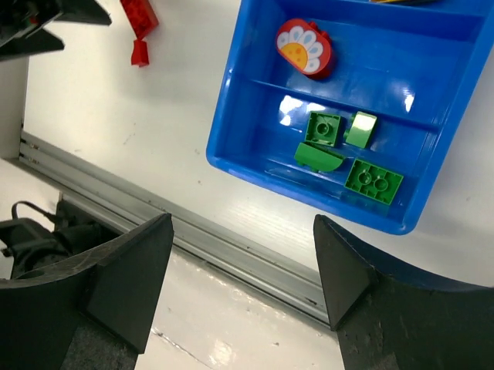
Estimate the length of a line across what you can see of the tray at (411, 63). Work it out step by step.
True size ≈ 19.5 cm
Opposite edges: (227, 65), (459, 121)
Apparent size = sqrt((459 - 227)^2 + (121 - 65)^2) = 239 px
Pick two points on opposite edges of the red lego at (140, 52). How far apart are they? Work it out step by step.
True size ≈ 3.5 cm
Opposite edges: (140, 40), (140, 66)
Apparent size = 66 - 40 = 26 px
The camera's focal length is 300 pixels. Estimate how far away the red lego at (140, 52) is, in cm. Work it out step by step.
Depth = focal length * true size / apparent size = 300 * 3.5 / 26 = 40.4 cm
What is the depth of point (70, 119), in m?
0.507
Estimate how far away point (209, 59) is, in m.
0.384
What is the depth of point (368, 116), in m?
0.281
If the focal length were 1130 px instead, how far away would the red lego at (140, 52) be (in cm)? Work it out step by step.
Depth = focal length * true size / apparent size = 1130 * 3.5 / 26 = 152.1 cm
